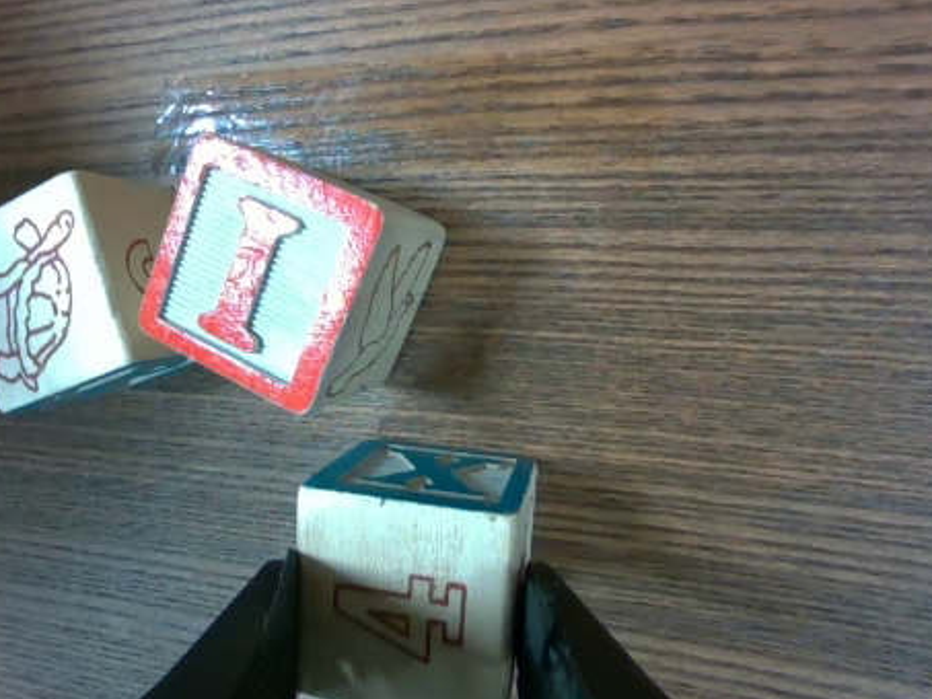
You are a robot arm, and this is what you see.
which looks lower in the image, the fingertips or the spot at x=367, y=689 The spot at x=367, y=689.
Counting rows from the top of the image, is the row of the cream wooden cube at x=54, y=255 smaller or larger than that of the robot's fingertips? Smaller.
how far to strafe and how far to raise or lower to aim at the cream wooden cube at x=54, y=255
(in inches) Left by 2.1 inches, up by 1.7 inches.
